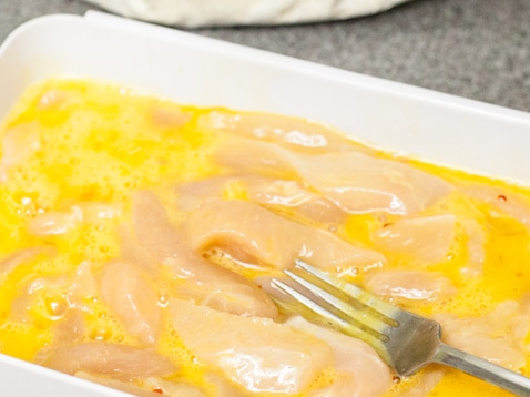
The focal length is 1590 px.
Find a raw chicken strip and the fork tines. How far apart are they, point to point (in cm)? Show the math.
Raw chicken strip: pixel (339, 175), depth ≈ 69.0 cm
Fork tines: pixel (338, 303), depth ≈ 63.3 cm
Difference across the image ≈ 4.8 cm
Depth difference = 69.0 − 63.3 = 5.7 cm
Distance = √(difference across the image² + depth difference²) = √(4.8² + 5.7²) = 7.5 cm
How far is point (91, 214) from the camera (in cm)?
68.1
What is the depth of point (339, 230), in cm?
68.0
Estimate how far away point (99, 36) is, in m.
0.736
